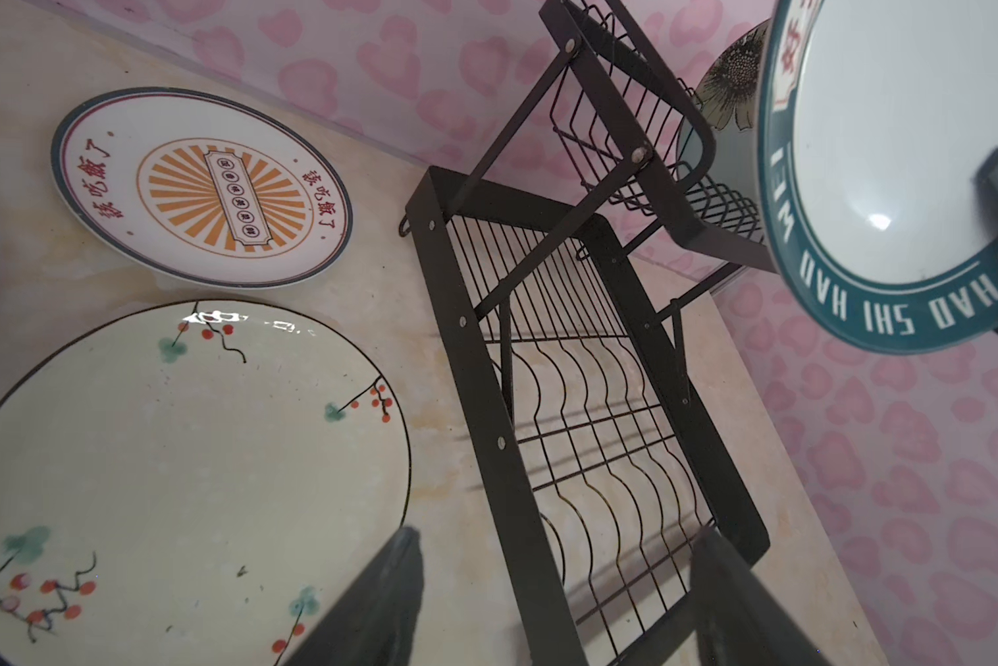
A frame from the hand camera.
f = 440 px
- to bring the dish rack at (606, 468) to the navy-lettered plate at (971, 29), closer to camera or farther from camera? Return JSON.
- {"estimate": "closer"}
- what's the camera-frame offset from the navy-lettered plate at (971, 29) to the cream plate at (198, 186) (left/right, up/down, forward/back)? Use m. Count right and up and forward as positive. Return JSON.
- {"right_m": -0.43, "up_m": -0.02, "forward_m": 0.16}
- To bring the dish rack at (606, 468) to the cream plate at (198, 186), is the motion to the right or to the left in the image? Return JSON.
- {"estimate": "left"}
